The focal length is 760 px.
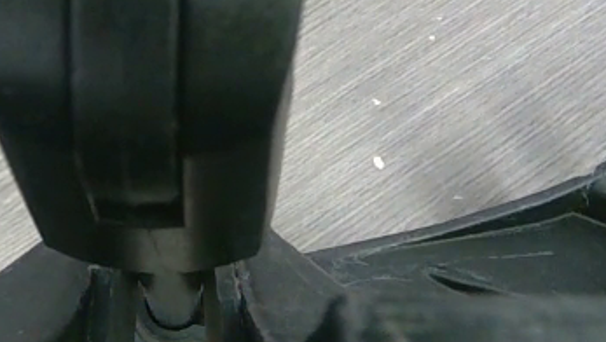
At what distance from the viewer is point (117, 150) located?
57mm

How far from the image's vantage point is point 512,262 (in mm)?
184

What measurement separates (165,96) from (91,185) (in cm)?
1.2

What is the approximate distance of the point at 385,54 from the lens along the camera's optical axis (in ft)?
1.21

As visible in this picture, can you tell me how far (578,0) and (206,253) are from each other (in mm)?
359

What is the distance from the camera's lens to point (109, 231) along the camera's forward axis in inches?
2.75

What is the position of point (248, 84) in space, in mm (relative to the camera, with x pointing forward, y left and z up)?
(56, 4, 7)

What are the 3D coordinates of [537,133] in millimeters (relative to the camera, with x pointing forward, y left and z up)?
(368, -105, 18)

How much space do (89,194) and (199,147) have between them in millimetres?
11

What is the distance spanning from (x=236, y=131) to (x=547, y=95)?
338 millimetres

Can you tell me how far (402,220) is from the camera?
347mm

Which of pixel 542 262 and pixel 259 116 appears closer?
pixel 259 116

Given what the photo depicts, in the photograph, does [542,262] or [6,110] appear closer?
[6,110]

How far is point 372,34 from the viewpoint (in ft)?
1.22

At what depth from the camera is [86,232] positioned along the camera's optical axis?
0.07 metres

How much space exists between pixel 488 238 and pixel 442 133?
0.585 feet

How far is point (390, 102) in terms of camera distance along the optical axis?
362 millimetres

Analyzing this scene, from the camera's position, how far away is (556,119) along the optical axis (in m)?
0.37

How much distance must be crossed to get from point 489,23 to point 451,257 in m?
0.22

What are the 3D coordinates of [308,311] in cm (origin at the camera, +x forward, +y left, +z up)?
(8.2, 0.0, -1.4)
